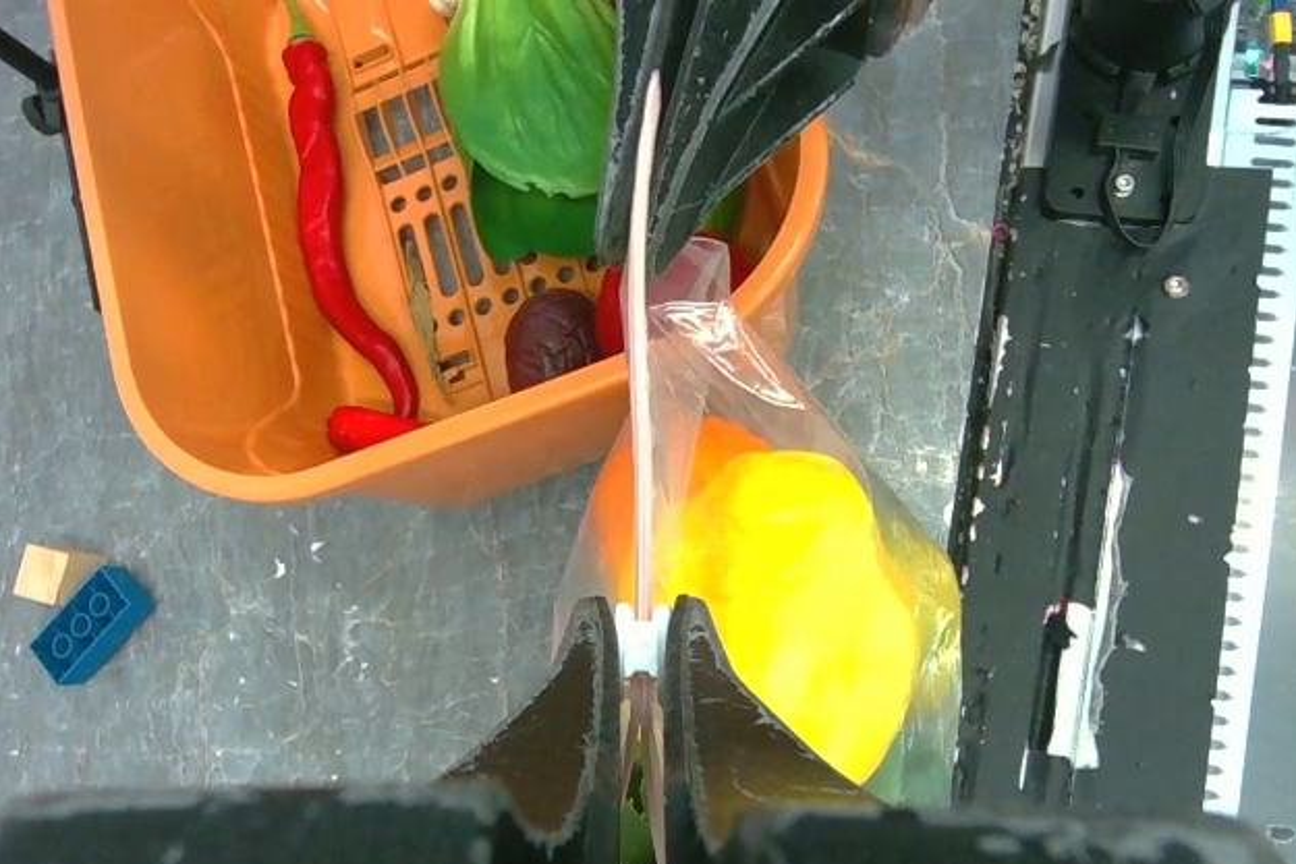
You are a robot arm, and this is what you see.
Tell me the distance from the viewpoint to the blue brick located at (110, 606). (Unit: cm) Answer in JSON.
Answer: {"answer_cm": 49.6}
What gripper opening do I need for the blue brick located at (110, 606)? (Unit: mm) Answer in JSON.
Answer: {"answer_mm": 39}
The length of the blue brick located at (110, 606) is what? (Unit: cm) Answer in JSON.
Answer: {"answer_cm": 7.2}
